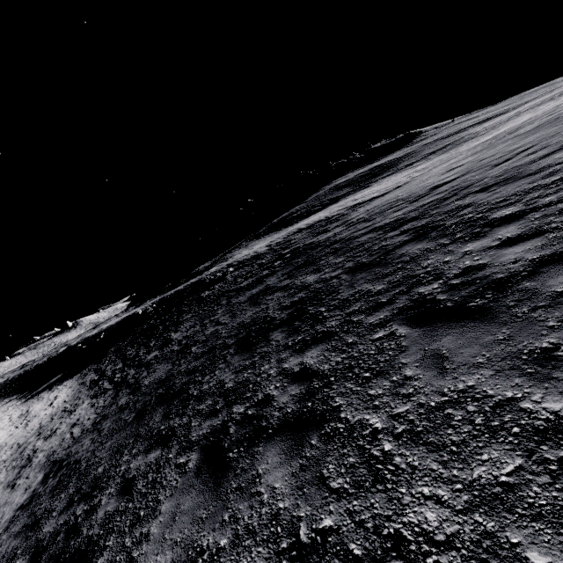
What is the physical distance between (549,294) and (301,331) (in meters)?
4.60

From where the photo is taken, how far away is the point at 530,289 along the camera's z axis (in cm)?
343

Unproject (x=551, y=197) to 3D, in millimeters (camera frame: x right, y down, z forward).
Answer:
(4942, -1540, 5160)

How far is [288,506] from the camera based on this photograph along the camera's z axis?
2941 millimetres

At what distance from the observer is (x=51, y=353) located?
142 feet

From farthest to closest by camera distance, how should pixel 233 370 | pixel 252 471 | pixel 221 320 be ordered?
pixel 221 320 → pixel 233 370 → pixel 252 471

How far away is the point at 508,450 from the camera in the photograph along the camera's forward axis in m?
2.15

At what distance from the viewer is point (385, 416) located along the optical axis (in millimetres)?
3150

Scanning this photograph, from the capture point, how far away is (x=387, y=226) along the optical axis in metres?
10.5

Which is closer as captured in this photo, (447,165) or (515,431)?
(515,431)

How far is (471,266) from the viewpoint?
469 cm

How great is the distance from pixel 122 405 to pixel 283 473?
10564 millimetres

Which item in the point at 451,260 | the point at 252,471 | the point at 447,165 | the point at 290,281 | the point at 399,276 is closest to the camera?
the point at 252,471

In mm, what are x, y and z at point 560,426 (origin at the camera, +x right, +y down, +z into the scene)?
(2062, 1068, 2078)

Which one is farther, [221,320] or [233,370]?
[221,320]

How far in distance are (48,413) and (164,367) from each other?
36.5 ft

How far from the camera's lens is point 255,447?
4117 millimetres

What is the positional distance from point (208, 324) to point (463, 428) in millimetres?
13724

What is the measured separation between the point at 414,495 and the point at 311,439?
1.47 meters

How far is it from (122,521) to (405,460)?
4.78m

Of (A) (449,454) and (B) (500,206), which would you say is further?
(B) (500,206)

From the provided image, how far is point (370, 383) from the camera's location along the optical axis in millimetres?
3766

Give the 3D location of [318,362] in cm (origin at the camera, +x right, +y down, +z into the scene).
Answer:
(66, 147, 507)
